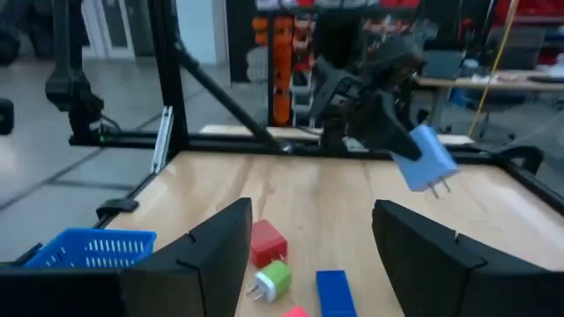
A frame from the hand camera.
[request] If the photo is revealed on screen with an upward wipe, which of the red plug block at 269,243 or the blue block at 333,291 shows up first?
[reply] the blue block
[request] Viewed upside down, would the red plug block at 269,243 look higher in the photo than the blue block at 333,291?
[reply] no
